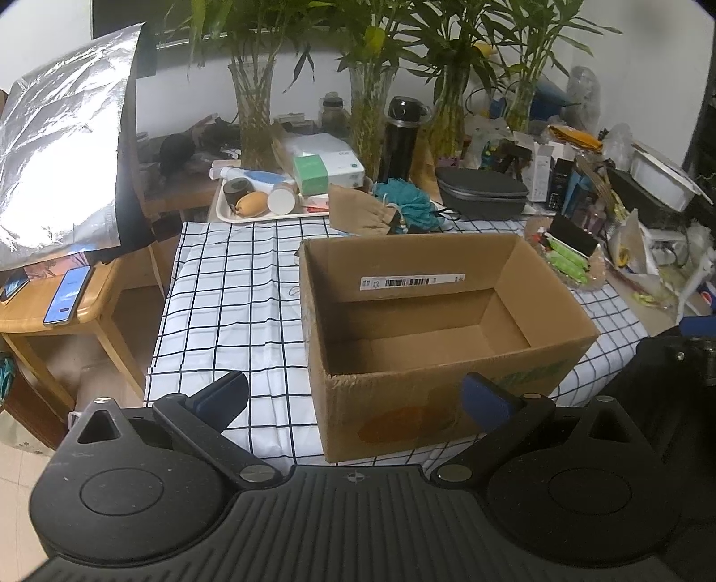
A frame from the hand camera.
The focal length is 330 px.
Say the depth of the cardboard box at (441, 334). (in cm) A rough figure will do. Answer in a sentence. Relative to the camera, the cardboard box at (441, 334) sits at a depth of 45 cm.
does the wooden stool at (95, 302) sit further than 100 cm away from the lens no
What's the distance from my viewpoint to the white cloth at (233, 287), in cm? A rough figure will do. Answer in a sentence. Looking through the camera, the white cloth at (233, 287) is about 50 cm away.
From the camera, how far is the surface at (344, 114), in cm? A rough figure will do. Answer in a sentence. Judging by eye, the surface at (344, 114) is 99 cm from the camera.
As seen in the photo, which lies farther from the camera: the surface at (599, 81) or the brown pouch at (360, 215)? Answer in a sentence. Of the pair the surface at (599, 81) and the brown pouch at (360, 215), the one farther out is the surface at (599, 81).
Estimate how far from the lens the teal pouf at (410, 204) is. (in cm) A rough figure will do. Answer in a sentence. Looking through the camera, the teal pouf at (410, 204) is about 56 cm away.
Give me the depth of the surface at (280, 175). (in cm) A rough figure will do. Answer in a sentence. In camera coordinates, the surface at (280, 175) has a depth of 73 cm.
Could you estimate how far the surface at (229, 408) is from the camera, in cm? A rough figure will do. Answer in a sentence. The z-distance from the camera to the surface at (229, 408) is 12 cm.
